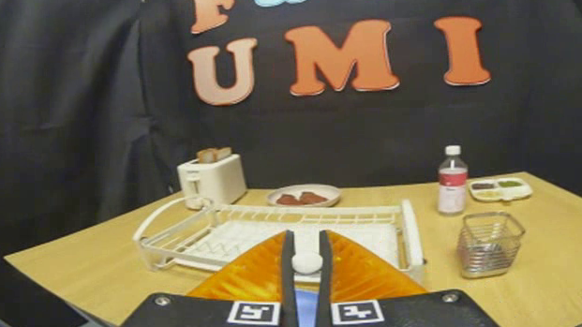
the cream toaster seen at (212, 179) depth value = 76.3 cm
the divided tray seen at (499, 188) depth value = 66.0 cm
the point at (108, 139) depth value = 99.7 cm
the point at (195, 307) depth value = 7.4 cm
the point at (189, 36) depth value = 97.6 cm
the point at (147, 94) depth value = 104.0 cm
